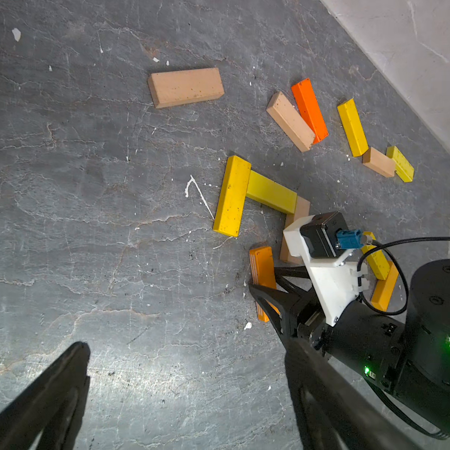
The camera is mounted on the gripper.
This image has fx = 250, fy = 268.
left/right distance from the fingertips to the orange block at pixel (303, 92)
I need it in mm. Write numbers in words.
Right one hundred seventy-one millimetres.
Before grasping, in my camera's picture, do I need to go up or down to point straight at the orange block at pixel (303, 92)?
Up.
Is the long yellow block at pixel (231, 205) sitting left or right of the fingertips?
Right.
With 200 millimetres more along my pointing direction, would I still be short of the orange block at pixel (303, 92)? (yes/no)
Yes.
